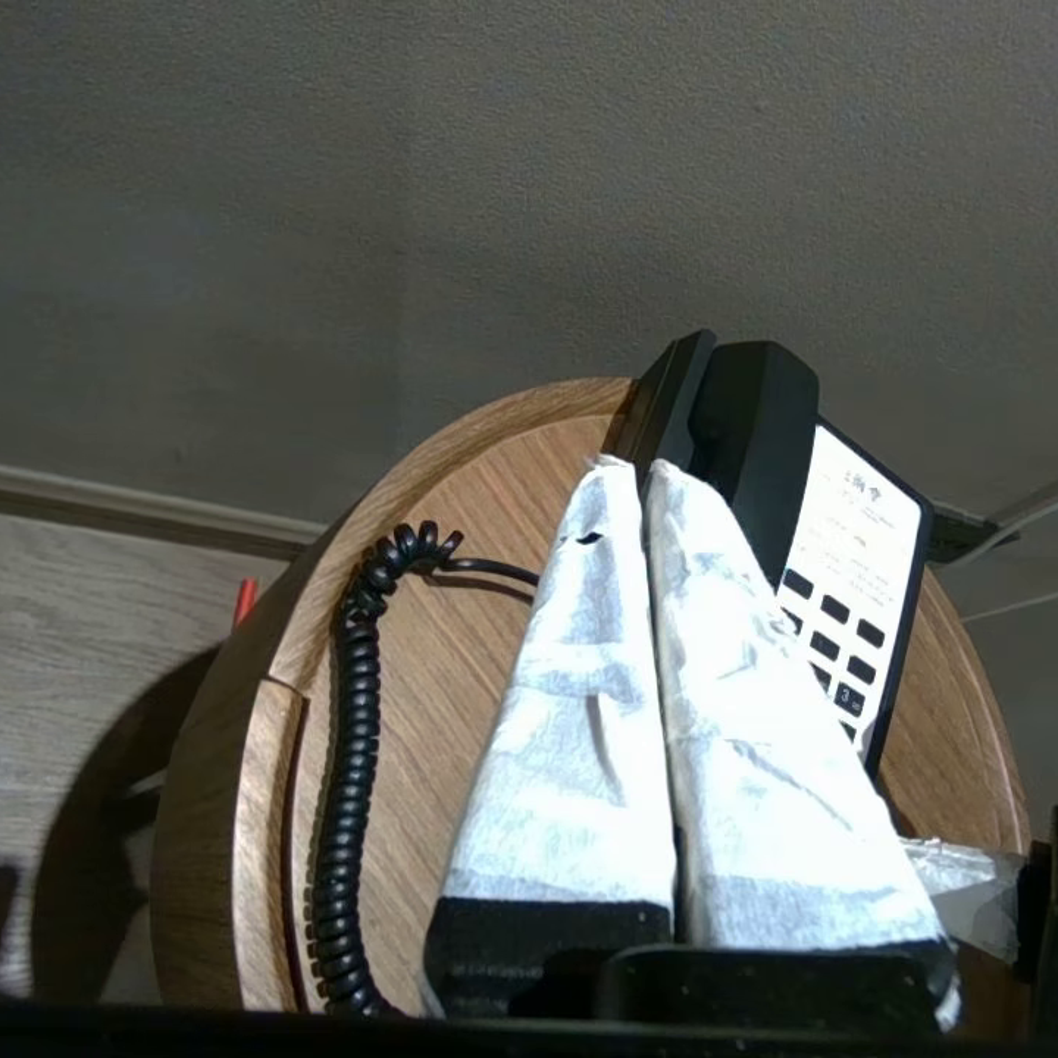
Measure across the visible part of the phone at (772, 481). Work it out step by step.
True size ≈ 16.6 cm
Edge pixels: (666, 349), (906, 647)
Size in the image = sqrt((906 - 666)^2 + (647 - 349)^2) = 383 px
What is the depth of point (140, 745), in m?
0.86
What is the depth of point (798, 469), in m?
0.37
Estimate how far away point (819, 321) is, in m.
0.57
